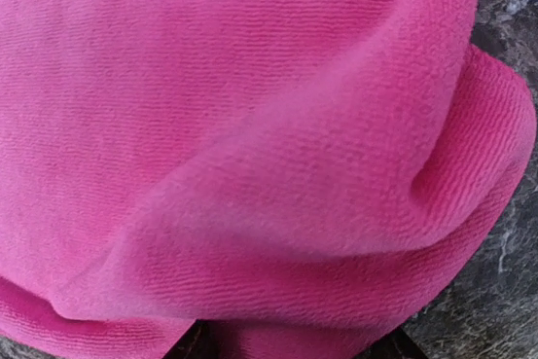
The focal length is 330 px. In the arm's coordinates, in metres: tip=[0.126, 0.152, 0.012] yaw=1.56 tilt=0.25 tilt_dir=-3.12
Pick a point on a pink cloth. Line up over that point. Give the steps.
Pink cloth: at (255, 133)
Where the gripper would land: (293, 337)
Gap right in the image: about -0.008 m
Gap up in the image: about 0.063 m
Image right, in the arm's axes = (cos(yaw), sin(yaw)) = (cos(1.56), sin(1.56)) = (0.011, 1.000)
Image up, in the arm's axes = (-sin(yaw), cos(yaw)) = (-1.000, 0.011)
Move = gap right * image right + gap up * image up = -0.008 * (0.011, 1.000) + 0.063 * (-1.000, 0.011) = (-0.063, -0.007) m
Target = tip + move = (0.126, 0.152) + (-0.063, -0.007) = (0.063, 0.145) m
Distance to move = sqrt((-0.063)^2 + (-0.007)^2) = 0.063 m
Lined up before the move (within 0.02 m)? 0.063 >= 0.02, so no
